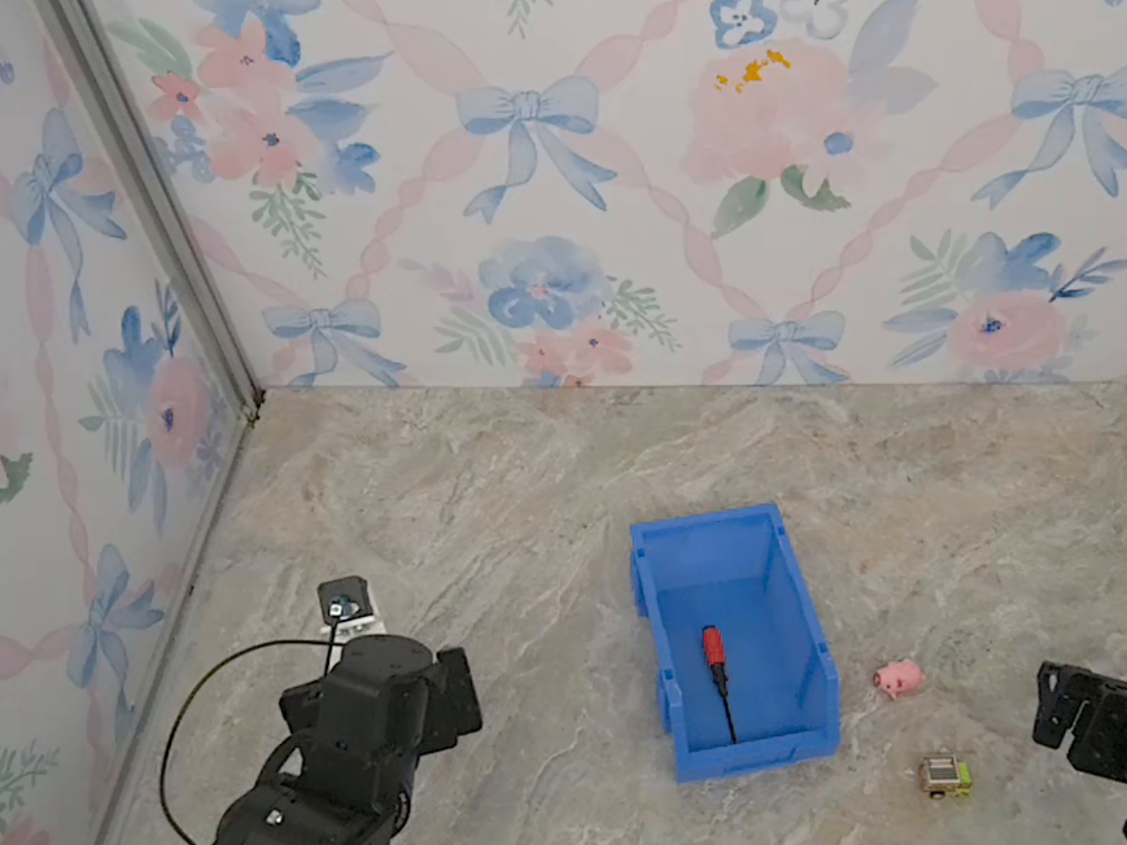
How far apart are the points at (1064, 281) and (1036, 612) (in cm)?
39.7
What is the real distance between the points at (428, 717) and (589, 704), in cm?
26.8
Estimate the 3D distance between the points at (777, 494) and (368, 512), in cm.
47.2
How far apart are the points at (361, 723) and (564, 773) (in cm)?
37.5
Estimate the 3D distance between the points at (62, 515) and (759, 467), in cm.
72.0
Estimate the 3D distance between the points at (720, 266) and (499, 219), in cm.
25.5
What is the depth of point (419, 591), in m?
1.045
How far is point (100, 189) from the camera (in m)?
0.969
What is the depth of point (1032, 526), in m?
1.100
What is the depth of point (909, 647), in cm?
100.1
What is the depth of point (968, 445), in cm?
117.5
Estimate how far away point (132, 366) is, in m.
1.018
